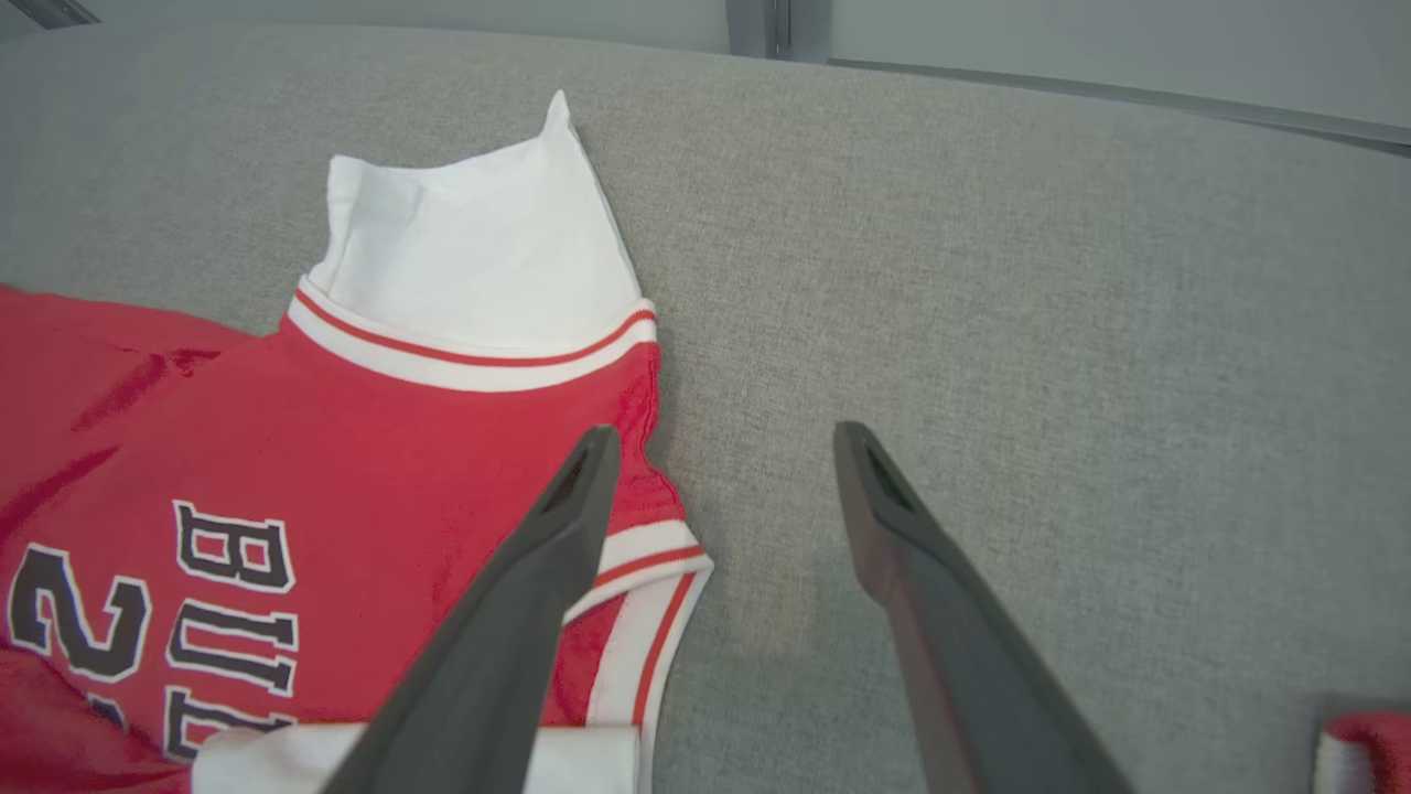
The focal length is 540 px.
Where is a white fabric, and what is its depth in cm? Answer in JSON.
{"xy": [487, 227], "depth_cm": 22.7}
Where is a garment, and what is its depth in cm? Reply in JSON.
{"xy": [267, 489], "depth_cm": 20.0}
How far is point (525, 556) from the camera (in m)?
0.077
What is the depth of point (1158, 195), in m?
0.198
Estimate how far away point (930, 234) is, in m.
0.202
